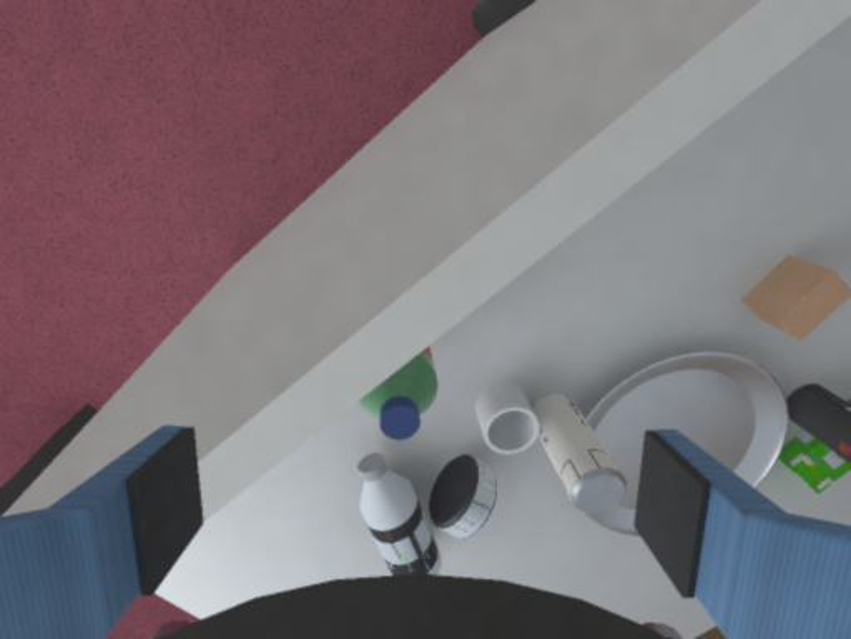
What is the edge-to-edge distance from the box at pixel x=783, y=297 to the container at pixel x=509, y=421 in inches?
10.1

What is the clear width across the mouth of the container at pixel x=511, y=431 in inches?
2.0

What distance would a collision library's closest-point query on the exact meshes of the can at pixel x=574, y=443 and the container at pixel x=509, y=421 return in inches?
0.2

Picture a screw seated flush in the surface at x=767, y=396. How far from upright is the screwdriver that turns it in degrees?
25

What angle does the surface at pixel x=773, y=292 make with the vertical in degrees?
0

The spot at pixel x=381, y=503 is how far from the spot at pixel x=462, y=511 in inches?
3.5

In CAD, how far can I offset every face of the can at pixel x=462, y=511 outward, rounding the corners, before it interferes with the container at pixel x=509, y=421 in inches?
1.1

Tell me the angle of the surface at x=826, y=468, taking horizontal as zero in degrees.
0

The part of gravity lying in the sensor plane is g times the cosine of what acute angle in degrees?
66

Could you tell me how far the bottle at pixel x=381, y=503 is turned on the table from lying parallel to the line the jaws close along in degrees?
72

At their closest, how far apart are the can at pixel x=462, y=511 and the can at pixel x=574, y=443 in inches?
2.5

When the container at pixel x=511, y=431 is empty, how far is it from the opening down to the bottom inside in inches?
1.7

